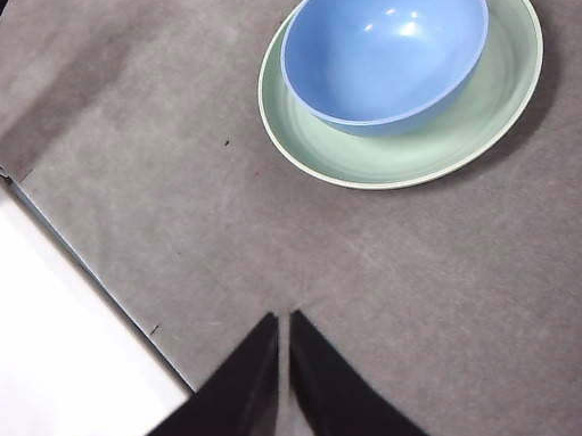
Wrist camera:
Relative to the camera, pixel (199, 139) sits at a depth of 17.1 inches.
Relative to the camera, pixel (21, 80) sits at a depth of 21.5 inches.
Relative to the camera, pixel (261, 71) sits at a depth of 16.1 inches.
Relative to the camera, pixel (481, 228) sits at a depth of 12.9 inches.
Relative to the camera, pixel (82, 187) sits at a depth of 18.0 inches.
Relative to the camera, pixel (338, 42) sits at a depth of 15.5 inches.
